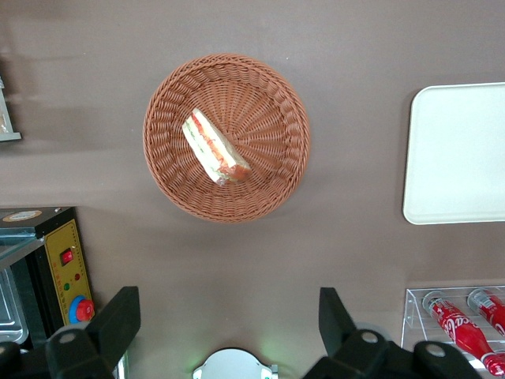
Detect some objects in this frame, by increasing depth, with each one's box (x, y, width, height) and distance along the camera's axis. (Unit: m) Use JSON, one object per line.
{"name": "wrapped sandwich", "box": [182, 108, 69, 78], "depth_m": 0.476}
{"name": "red soda bottle", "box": [423, 291, 82, 85], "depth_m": 0.551}
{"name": "brown wicker basket", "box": [144, 54, 165, 169], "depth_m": 0.556}
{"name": "white tray", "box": [403, 83, 102, 141], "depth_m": 0.592}
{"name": "red soda bottle", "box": [467, 288, 38, 48], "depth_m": 0.635}
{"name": "clear plastic bin", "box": [402, 286, 103, 92], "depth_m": 0.687}

